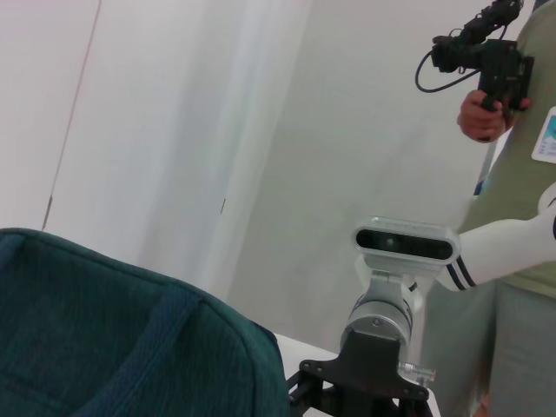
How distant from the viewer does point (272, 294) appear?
5.423 ft

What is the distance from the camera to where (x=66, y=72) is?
2.043ft

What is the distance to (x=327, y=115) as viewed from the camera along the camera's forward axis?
1.611 m

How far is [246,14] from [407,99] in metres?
0.688

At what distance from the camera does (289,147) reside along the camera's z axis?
1.620m

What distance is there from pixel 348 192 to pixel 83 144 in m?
1.039

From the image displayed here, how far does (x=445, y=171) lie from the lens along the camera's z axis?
63.55 inches

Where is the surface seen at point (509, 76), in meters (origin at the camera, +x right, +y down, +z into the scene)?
(0.401, -0.227, 0.906)

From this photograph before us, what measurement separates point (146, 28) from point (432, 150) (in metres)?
1.085

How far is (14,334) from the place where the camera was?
235mm

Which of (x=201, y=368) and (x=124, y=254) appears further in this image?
(x=124, y=254)

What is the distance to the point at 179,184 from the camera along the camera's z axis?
104.7 cm

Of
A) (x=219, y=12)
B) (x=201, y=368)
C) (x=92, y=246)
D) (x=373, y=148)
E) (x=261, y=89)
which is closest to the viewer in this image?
(x=201, y=368)

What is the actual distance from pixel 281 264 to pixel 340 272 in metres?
0.184

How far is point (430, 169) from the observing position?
1615 mm

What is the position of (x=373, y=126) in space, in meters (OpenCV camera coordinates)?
(0.305, -0.257, 1.610)

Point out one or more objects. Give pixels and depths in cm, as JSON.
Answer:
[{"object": "person", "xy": [512, 174], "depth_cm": 97.5}, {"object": "bag", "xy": [114, 348], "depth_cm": 22.7}]

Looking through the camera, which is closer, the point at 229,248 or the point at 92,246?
the point at 92,246
